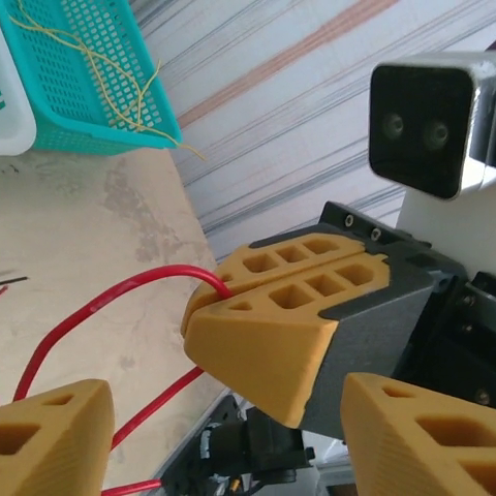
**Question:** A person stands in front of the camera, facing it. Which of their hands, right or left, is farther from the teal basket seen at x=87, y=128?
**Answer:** left

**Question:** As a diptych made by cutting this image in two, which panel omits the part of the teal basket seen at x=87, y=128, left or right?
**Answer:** right

